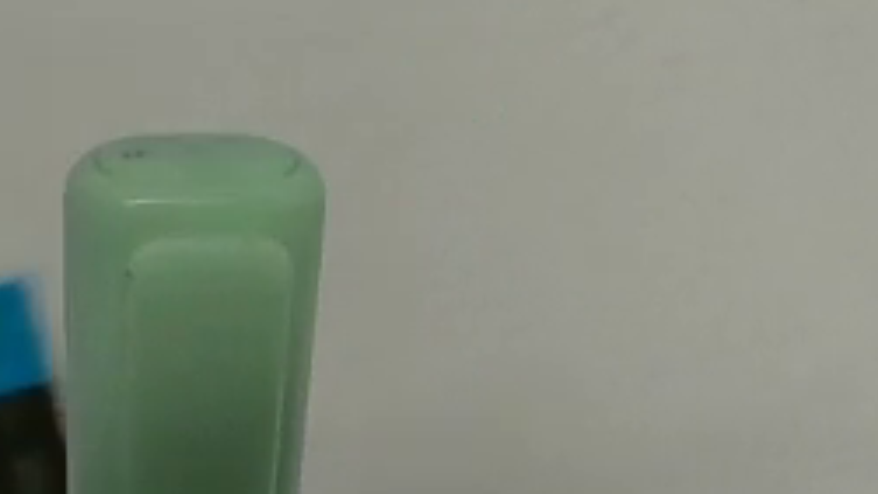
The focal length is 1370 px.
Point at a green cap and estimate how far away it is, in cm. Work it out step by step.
Location: (190, 229)
Endpoints: (68, 373), (306, 373)
Size in pixels = 306 − 68 = 238 px
Actual size ≈ 2.2 cm
Distance from the camera = focal length × actual size / size in pixels = 1370 × 2.2 / 238 = 12.7 cm
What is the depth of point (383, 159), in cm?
44.9
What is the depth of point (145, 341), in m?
0.123
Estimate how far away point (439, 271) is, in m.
0.447
